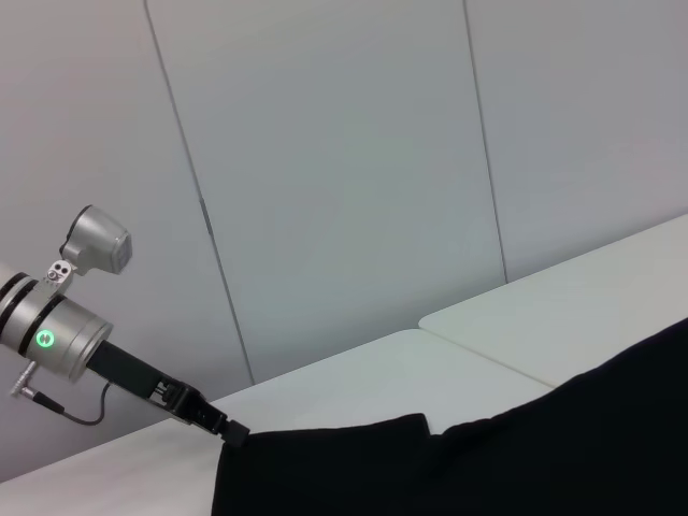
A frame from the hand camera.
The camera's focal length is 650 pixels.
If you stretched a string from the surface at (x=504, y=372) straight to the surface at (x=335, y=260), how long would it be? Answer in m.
0.277 m
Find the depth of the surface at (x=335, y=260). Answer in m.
0.840 m
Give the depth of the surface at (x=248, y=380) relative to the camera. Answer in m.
0.833 m
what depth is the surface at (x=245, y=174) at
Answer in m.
0.776 m
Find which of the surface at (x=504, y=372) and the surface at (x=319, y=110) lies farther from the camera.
the surface at (x=319, y=110)
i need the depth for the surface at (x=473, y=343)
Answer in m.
0.737 m
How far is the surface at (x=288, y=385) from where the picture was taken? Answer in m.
0.743 m
